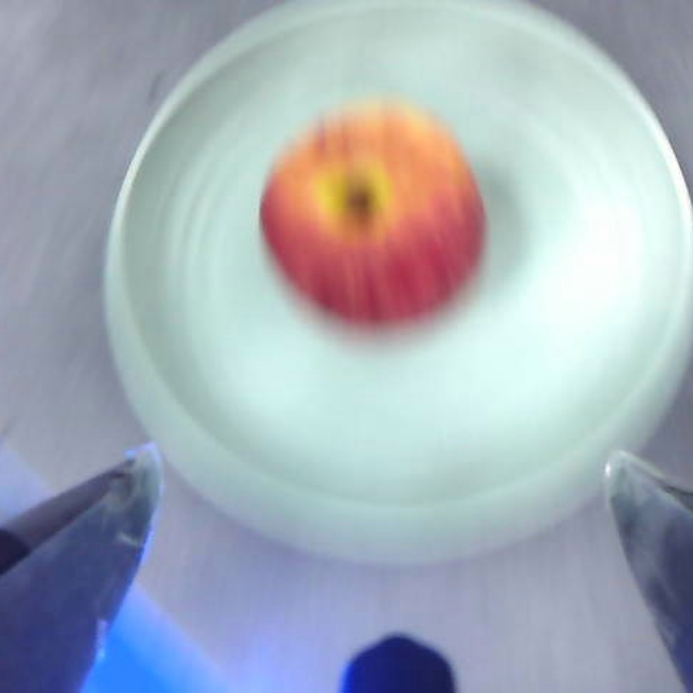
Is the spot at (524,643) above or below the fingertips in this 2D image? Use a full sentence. In the 2D image, the spot at (524,643) is below the fingertips.
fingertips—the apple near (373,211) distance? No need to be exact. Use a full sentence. The straight-line distance between the gripper tips and the apple near (373,211) is 8 cm.
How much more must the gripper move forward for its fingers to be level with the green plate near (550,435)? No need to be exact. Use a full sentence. Counting only the direction the gripper points, the green plate near (550,435) is ahead of the jaw tips by 9 cm.
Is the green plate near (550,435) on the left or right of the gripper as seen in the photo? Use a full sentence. For alignment with the green plate near (550,435), the direction of travel is right.
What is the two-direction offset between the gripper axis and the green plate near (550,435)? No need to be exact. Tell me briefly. You'd move 6 cm right and 4 cm down.
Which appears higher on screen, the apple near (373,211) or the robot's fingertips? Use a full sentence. In the picture, the apple near (373,211) appears higher than the robot's fingertips.
